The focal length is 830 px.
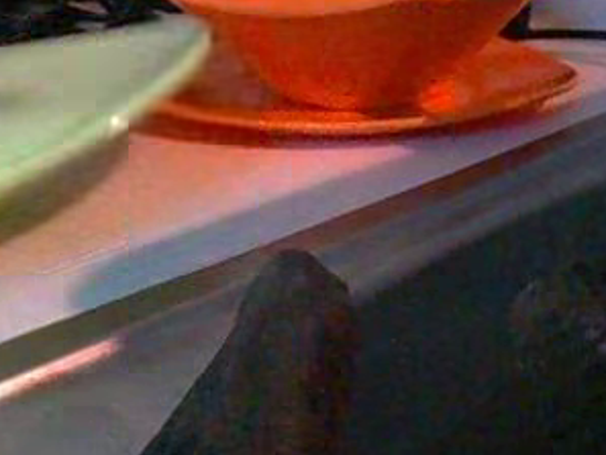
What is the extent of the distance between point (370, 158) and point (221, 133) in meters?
0.08

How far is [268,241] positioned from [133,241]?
0.04 meters

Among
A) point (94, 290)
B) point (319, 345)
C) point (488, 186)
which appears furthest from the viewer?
point (488, 186)

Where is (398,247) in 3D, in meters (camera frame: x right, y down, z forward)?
(0.032, 0.007, 0.268)

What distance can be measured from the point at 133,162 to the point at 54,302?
117 millimetres

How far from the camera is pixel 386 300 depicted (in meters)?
0.25

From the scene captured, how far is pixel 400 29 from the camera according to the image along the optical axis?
0.33m

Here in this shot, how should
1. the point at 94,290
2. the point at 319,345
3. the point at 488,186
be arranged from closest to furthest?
the point at 319,345 < the point at 94,290 < the point at 488,186

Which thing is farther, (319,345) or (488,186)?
(488,186)

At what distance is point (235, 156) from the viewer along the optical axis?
0.35 meters

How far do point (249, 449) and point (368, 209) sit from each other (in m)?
0.23

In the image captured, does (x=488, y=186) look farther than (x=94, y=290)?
Yes

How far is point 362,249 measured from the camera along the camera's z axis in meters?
0.27

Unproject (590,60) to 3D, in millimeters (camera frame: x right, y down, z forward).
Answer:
(163, -95, 451)

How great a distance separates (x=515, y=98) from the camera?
1.183ft

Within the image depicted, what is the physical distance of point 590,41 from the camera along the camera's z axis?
1.573 feet

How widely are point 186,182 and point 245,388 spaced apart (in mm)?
257

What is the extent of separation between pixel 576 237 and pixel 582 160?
1.56 inches

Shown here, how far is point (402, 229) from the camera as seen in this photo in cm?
27.8

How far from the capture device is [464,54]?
0.36 m

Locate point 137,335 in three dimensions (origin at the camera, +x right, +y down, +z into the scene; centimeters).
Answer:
(-4.3, 2.9, 22.2)

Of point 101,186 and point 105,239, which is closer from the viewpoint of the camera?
point 105,239

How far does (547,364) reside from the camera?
0.286 ft
